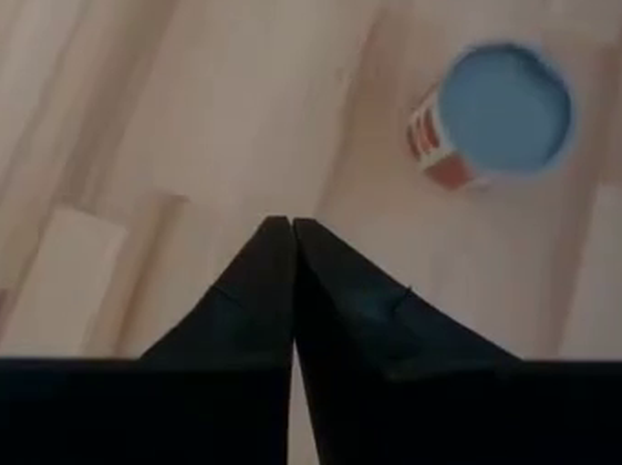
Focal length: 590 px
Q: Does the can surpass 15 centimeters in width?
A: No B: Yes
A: A
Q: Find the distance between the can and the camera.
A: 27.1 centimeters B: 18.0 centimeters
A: A
